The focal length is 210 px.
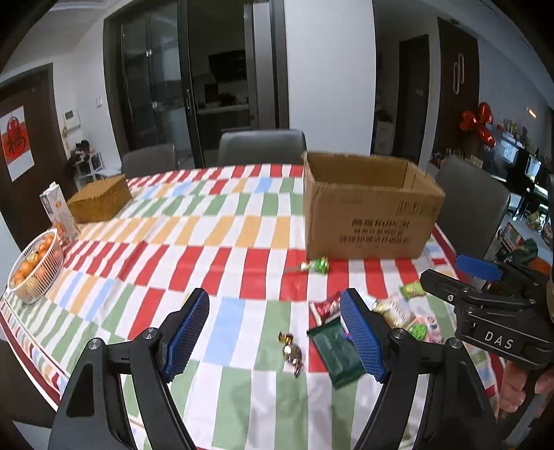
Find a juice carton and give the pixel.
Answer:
(59, 211)

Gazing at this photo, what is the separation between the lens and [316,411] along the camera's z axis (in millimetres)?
178

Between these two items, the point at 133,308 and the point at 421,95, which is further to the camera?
the point at 421,95

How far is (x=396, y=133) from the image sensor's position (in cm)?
276.6

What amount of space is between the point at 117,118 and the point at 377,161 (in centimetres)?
207.7

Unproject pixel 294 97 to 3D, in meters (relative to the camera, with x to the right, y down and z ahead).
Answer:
(0.133, -0.902, 1.173)

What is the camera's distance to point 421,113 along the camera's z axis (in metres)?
1.962

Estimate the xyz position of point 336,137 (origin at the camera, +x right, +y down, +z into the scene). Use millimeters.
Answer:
(431, -676, 1324)

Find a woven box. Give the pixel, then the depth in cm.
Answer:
[100, 199], 48.3 cm

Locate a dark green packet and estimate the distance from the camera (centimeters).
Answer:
(338, 353), 22.7 centimeters

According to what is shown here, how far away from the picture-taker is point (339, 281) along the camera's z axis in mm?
330

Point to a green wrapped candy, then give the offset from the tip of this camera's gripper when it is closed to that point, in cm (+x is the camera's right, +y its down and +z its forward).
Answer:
[317, 266], offset (6.9, 1.4, 20.6)

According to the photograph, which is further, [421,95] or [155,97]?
[421,95]

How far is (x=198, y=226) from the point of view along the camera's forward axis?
467mm

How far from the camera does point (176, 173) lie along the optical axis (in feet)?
2.489

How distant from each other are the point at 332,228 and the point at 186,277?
0.259 metres

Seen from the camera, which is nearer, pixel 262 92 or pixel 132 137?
pixel 262 92

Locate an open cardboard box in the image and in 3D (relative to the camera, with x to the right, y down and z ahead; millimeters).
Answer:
[367,215], at (137, -30, 293)

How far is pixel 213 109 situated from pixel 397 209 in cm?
351.3

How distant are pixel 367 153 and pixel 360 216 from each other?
4.367ft

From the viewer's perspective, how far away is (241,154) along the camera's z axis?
2.701 ft

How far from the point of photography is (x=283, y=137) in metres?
0.799

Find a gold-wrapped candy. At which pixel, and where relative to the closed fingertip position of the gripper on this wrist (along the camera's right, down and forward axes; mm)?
(293, 353), offset (23, 108, 99)
